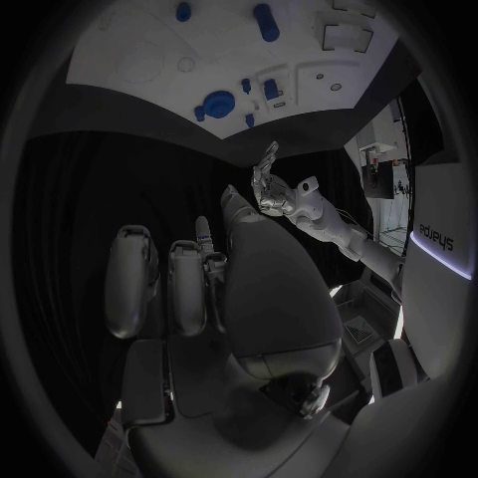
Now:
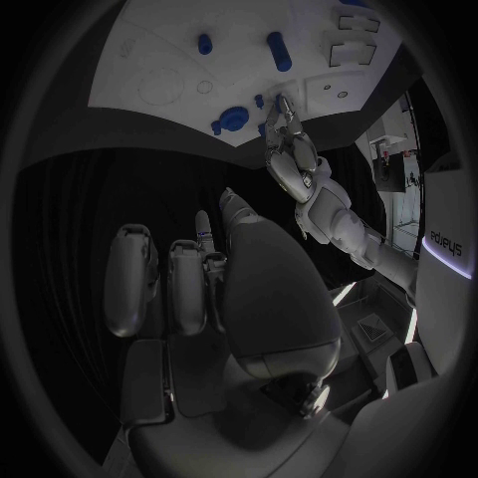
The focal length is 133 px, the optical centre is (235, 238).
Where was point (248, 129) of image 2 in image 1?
[234, 118]
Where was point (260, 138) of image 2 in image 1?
[248, 131]
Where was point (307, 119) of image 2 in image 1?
[297, 114]
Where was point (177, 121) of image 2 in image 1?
[158, 104]
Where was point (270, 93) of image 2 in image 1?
[258, 77]
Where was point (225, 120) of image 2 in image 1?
[209, 106]
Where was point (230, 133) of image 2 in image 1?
[215, 121]
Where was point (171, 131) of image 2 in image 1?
[152, 115]
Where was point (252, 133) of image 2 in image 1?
[239, 124]
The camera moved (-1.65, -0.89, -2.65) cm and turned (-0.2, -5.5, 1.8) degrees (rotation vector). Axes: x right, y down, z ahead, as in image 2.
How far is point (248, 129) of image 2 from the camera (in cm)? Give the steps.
In image 1: (234, 118)
Lens distortion: too large to triangulate
Depth by eye ≈ 32.2 cm
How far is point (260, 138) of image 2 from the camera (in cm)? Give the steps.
In image 1: (248, 131)
Lens distortion: too large to triangulate
Depth by eye ≈ 39.5 cm
